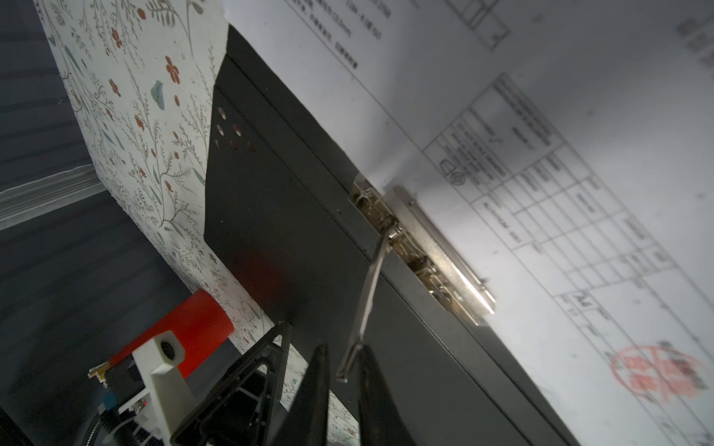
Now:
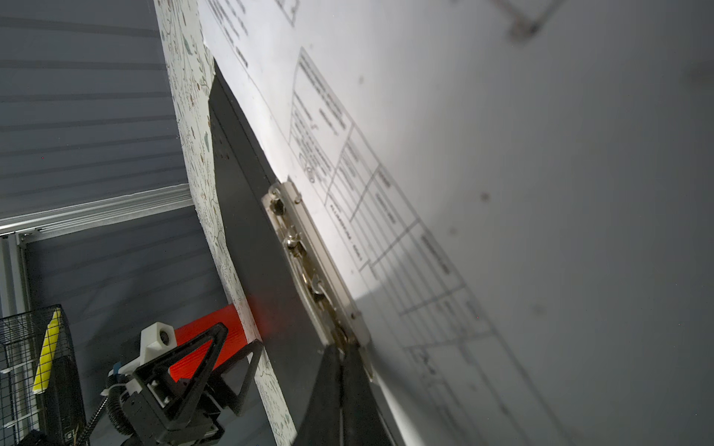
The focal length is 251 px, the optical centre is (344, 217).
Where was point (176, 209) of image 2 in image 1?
[80, 200]
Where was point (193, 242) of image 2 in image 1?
[121, 235]
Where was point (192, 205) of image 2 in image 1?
[104, 191]
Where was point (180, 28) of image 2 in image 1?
out of view
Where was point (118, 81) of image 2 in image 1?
out of view
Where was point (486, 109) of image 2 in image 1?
out of view
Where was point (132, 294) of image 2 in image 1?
[56, 315]
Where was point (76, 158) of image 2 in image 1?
out of view
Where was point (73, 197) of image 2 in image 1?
out of view
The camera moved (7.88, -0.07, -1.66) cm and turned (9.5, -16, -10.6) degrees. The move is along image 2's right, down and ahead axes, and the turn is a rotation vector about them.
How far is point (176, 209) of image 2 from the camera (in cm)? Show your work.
Same point in image 1: (80, 200)
Lens distortion: small
Corrected for the turn = (80, 200) rotated by (-9.5, 16, 10.6) degrees = (200, 208)
Disparity in x = 200 - 176 = 24 px
Pixels from centre = 200 - 344 = -144 px
Depth = (focal length * move right - pixels from centre * move ahead) / disparity = (251 * 7.88 - (-144) * (-1.66)) / 24 = (1977.88 - 239.04) / 24 = 1738.84 / 24 = 72.5 cm
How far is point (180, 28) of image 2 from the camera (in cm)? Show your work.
Same point in image 1: out of view, so can't triangulate
Estimated depth: about 23.8 cm
